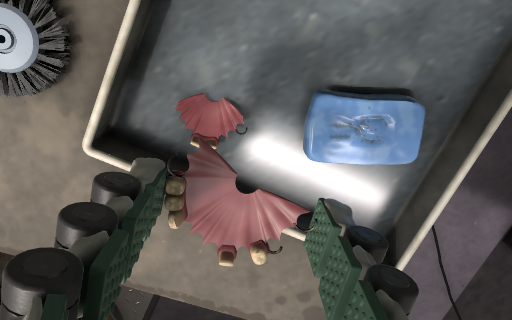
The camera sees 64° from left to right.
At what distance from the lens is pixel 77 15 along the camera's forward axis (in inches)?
8.73

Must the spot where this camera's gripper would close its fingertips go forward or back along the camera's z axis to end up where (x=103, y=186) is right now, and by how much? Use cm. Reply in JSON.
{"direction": "back", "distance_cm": 2.3}

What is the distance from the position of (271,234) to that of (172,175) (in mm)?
45

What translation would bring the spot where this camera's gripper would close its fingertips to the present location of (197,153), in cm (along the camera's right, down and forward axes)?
(-1.5, -2.6, 0.4)

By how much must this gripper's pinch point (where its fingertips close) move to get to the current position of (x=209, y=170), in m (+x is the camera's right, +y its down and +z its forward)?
(-0.012, -0.020, 0.009)

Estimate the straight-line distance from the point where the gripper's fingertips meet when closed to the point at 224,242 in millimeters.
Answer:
21

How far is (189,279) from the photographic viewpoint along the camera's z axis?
0.279m

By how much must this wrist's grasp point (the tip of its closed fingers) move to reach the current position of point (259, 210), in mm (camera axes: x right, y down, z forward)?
(7, -4, 16)

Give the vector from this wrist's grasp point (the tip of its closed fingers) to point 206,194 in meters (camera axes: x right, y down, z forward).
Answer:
(-0.013, -0.010, 0.013)

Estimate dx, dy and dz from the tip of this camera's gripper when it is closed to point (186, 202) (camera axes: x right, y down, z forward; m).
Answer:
(-0.021, -0.007, 0.011)

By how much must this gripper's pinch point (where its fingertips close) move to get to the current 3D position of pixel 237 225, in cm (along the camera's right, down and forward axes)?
(-0.1, 0.2, 1.7)

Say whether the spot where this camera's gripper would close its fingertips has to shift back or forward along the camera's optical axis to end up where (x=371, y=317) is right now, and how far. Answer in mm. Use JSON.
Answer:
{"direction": "back", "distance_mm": 47}

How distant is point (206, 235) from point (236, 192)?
0.069 ft

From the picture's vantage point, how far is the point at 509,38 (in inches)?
8.97

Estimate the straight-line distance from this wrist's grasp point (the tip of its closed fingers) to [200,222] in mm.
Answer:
22

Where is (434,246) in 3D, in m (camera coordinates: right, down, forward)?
(0.511, 0.247, 1.179)

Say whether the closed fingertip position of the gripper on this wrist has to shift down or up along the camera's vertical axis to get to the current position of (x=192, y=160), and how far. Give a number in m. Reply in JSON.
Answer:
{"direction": "up", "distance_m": 0.024}

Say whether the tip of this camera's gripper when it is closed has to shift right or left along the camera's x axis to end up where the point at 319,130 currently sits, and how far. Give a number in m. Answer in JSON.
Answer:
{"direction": "right", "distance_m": 0.041}

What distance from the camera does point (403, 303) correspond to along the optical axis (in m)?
0.111

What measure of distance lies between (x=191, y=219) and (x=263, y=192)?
0.030 metres
